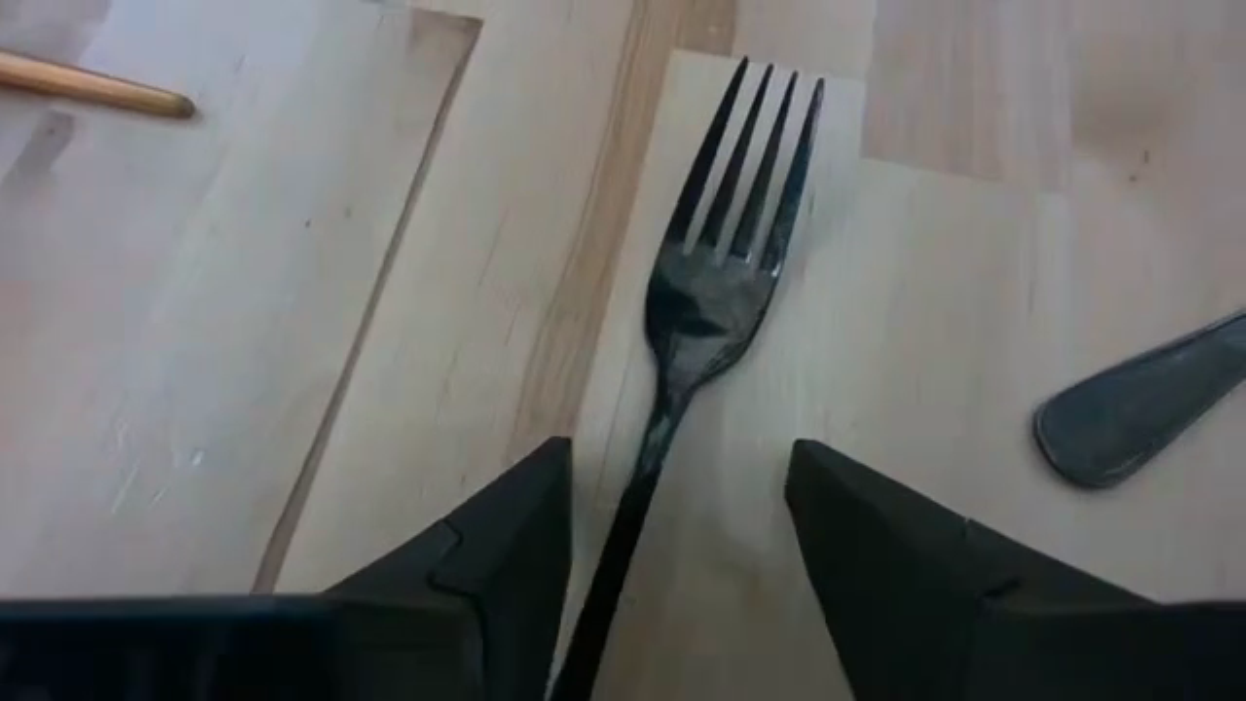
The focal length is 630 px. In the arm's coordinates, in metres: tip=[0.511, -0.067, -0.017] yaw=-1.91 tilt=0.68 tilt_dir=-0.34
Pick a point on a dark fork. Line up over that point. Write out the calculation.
Dark fork: at (701, 314)
Where the gripper would land: (686, 466)
Offset right in the picture ≈ 0.003 m
Offset up in the picture ≈ 0.025 m
Picture right, in the arm's axes = (cos(yaw), sin(yaw)) = (cos(-1.91), sin(-1.91)) = (-0.333, -0.943)
Picture up, in the arm's axes = (-sin(yaw), cos(yaw)) = (0.943, -0.333)
Move = offset right × picture right + offset up × picture up = 0.003 × (-0.333, -0.943) + 0.025 × (0.943, -0.333) = (0.023, -0.011) m
Target = tip + move = (0.511, -0.067) + (0.023, -0.011) = (0.534, -0.078) m
Distance to move = √(0.023² + (-0.011)²) = 0.025 m
Lined up before the move (within 0.02 m)? 0.025 ≥ 0.02, so no
